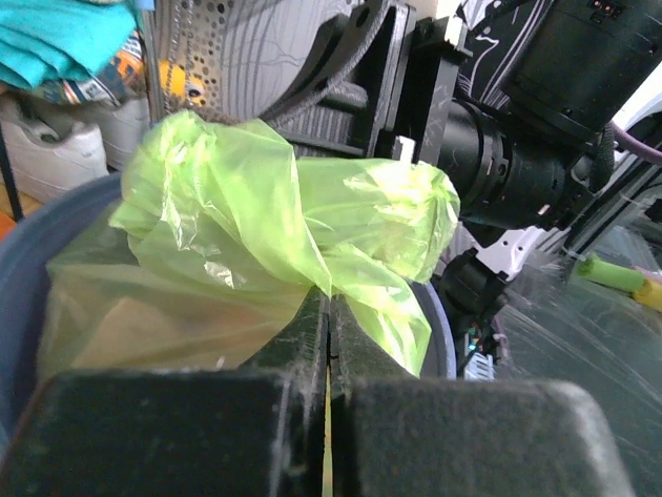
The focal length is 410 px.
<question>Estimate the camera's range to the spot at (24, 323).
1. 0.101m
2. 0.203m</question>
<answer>2</answer>
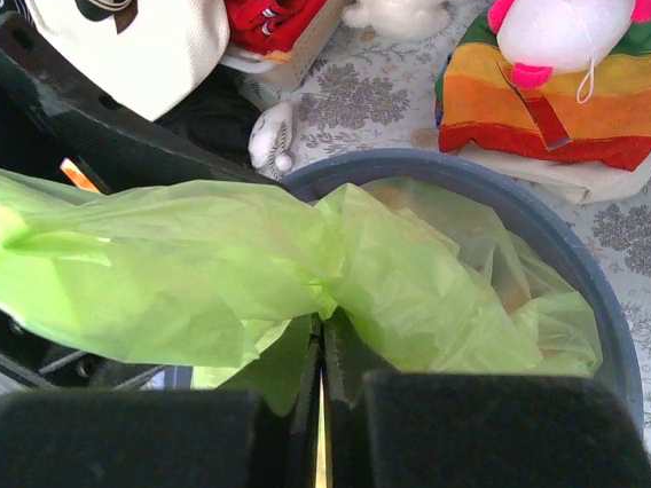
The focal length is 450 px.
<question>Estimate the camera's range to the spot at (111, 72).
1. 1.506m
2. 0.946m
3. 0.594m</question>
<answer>3</answer>
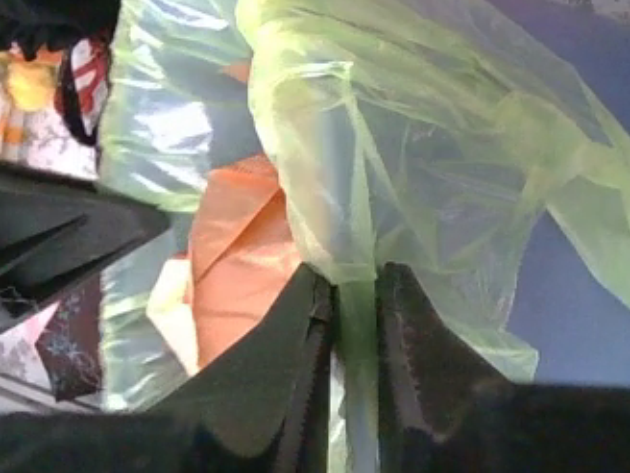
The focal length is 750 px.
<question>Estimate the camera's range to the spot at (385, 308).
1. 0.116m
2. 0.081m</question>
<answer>1</answer>
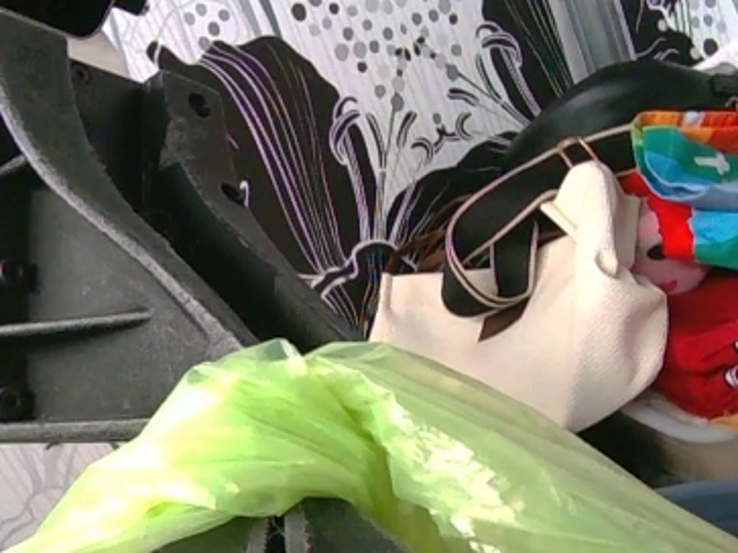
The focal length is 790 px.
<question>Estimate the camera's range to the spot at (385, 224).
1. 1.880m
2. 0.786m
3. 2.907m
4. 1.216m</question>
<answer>2</answer>
